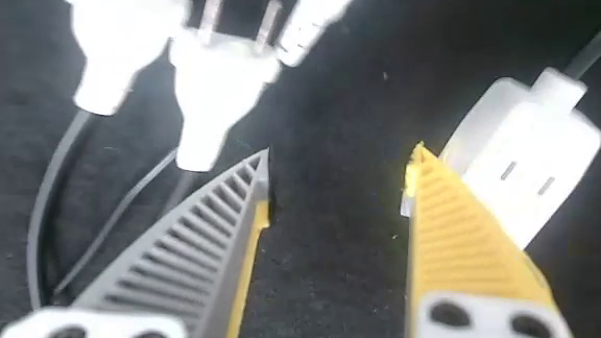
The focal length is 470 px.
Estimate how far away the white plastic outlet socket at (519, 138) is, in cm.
13.5
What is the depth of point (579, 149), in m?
0.131
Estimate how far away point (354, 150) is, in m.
0.137
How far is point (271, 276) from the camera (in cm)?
15.7
